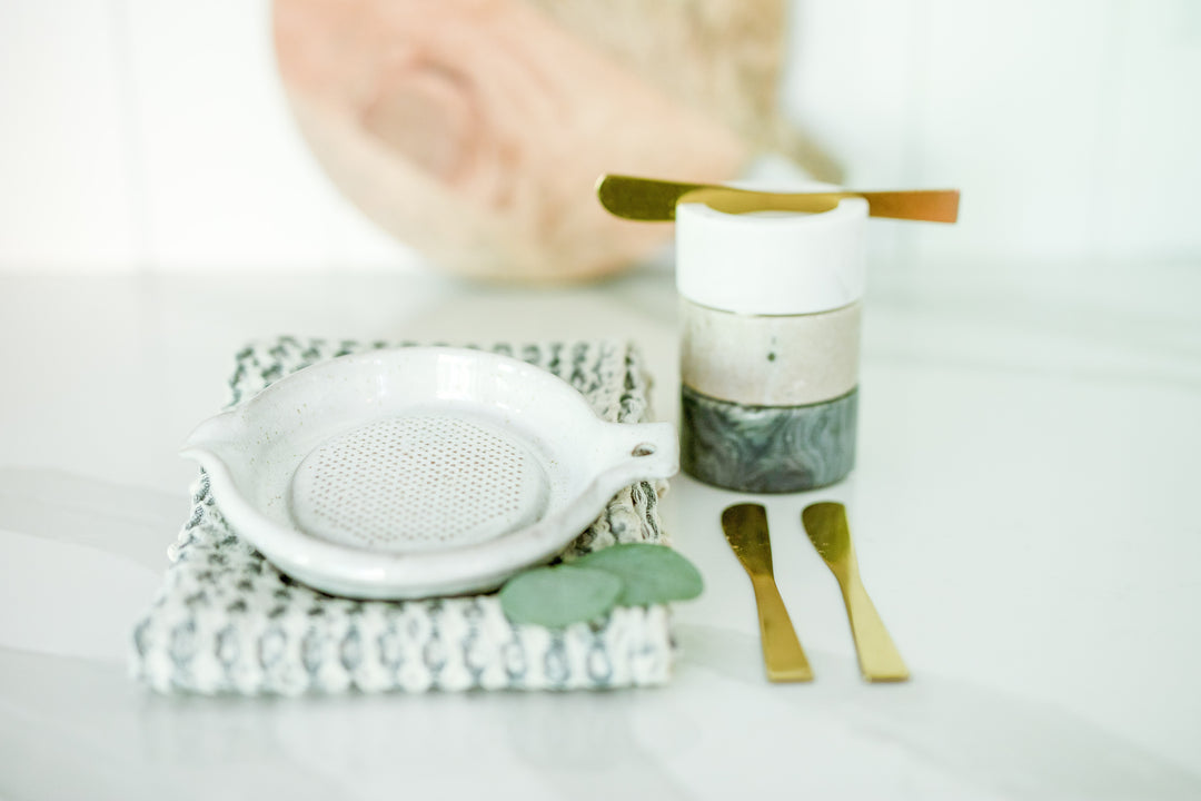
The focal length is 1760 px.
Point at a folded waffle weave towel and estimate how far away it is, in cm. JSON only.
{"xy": [396, 640], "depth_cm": 48.4}
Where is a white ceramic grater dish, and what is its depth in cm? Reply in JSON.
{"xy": [418, 470], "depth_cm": 53.9}
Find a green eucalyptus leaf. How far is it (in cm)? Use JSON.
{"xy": [646, 573], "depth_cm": 49.8}
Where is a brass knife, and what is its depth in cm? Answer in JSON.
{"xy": [744, 200], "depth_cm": 60.5}
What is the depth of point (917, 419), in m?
0.686
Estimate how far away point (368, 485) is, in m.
0.531
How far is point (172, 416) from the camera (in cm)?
69.3
